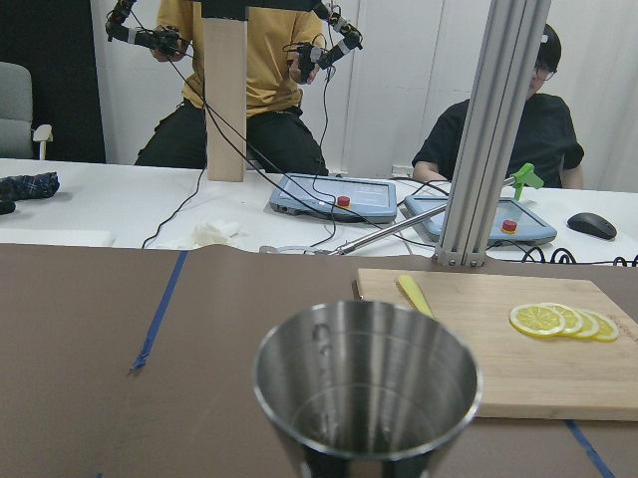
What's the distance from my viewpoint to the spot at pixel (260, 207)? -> approximately 109.0 cm
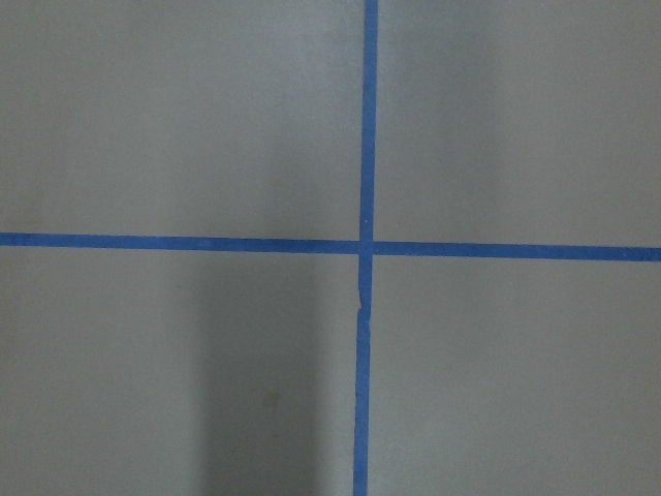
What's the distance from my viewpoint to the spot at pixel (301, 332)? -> approximately 35.1 cm
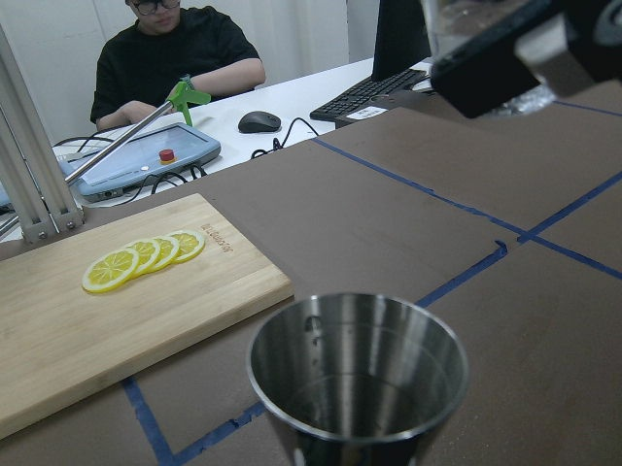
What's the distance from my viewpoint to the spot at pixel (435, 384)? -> approximately 10.4 cm
